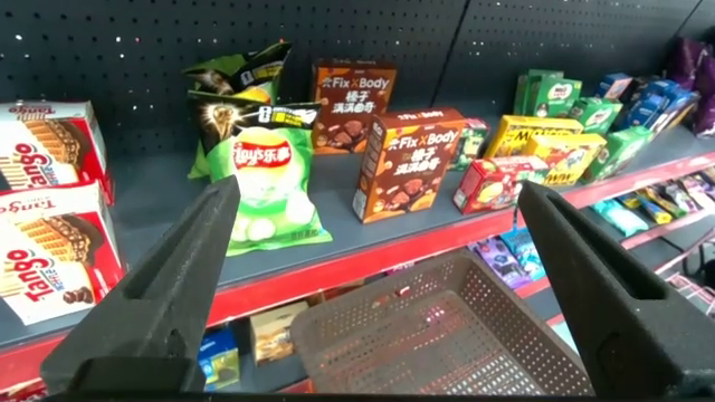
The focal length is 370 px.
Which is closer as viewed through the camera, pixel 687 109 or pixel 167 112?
pixel 167 112

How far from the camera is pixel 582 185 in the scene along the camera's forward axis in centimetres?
76.9

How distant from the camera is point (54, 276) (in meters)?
0.35

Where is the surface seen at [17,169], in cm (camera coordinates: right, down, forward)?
(-39.9, -3.7, 43.2)

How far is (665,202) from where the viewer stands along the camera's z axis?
160.0 cm

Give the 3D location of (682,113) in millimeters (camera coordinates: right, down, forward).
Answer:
(953, -254, 1059)

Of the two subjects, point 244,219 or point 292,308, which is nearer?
point 244,219

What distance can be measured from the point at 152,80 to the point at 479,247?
101.4cm

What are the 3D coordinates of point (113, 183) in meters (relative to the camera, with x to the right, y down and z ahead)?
(-0.356, -0.025, 0.537)

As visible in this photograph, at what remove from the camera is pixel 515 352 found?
60.1cm

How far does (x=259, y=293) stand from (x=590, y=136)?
0.67 m

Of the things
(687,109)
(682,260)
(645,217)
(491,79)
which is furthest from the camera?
(682,260)

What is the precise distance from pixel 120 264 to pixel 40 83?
11.40 inches

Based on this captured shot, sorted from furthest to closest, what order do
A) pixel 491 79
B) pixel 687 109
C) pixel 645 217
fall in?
pixel 645 217, pixel 687 109, pixel 491 79

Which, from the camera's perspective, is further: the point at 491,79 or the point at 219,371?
the point at 491,79

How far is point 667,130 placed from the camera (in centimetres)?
112.5

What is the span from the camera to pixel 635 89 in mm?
1046

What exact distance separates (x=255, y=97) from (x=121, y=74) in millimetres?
189

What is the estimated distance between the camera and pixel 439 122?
1.629 feet

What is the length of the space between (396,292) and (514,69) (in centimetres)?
63.4

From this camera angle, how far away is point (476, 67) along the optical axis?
824mm

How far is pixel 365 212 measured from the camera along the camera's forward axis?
1.832 ft

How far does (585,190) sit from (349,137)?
515 mm
